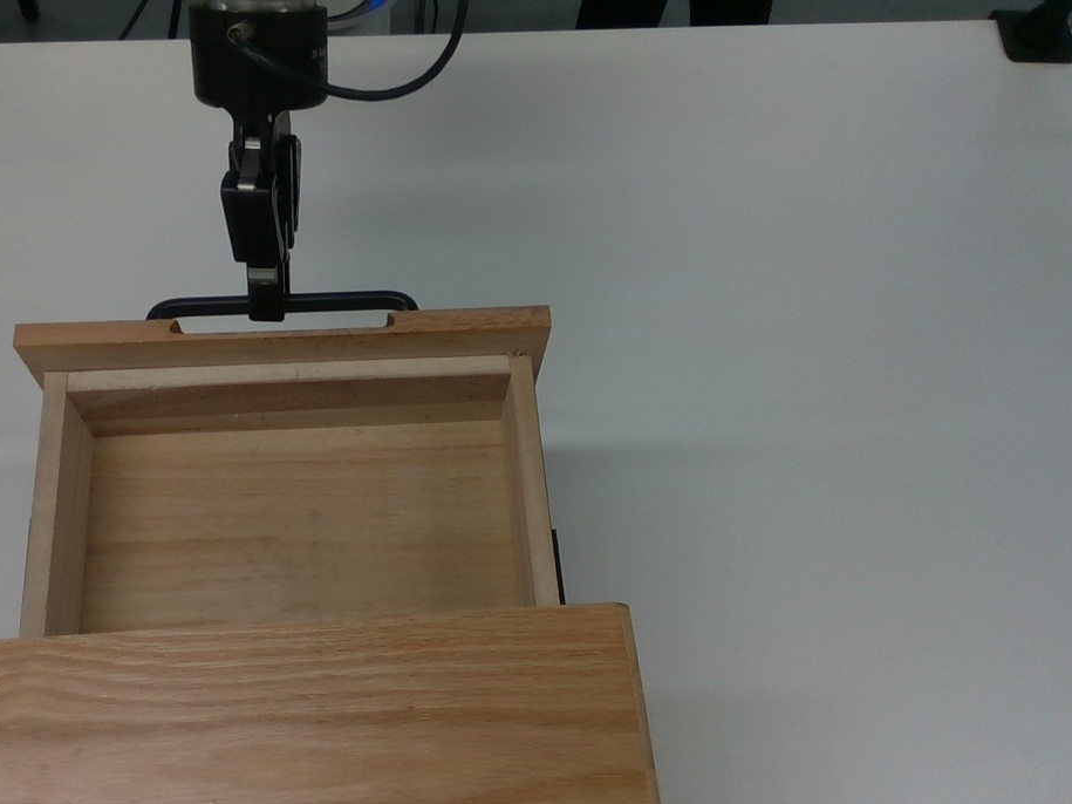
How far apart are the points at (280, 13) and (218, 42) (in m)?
0.062
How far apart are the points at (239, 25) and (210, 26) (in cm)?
1.7
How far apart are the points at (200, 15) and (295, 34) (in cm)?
5.1
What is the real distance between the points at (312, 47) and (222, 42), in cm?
4.8
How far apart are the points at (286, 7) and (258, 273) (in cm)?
14.8
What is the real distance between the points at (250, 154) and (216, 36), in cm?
6.2
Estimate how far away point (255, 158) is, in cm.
56.1
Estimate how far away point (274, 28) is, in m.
0.542
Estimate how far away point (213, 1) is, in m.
0.552
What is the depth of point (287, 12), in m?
0.592
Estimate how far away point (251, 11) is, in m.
0.594
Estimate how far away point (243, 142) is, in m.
0.566
